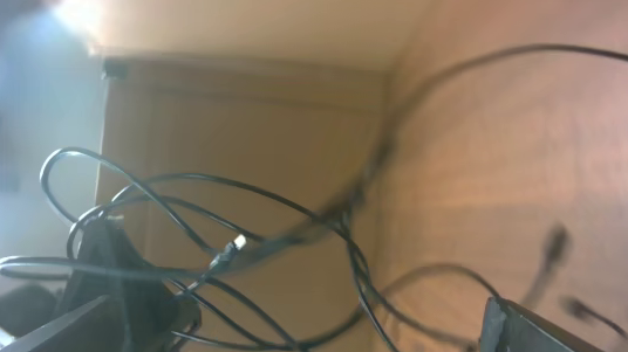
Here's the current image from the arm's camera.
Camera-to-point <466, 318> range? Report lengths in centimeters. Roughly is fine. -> 50 cm.
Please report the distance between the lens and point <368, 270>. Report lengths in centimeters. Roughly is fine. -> 97 cm.
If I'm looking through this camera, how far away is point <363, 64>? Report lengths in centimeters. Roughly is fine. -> 98 cm.
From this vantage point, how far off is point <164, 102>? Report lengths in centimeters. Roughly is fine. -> 99 cm.
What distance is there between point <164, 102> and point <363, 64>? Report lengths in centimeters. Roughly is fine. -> 53 cm.
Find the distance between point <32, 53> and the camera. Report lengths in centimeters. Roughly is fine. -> 229 cm.
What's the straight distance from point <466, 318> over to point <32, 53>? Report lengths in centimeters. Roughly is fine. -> 280 cm.
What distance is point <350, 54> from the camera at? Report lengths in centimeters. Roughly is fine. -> 93 cm.
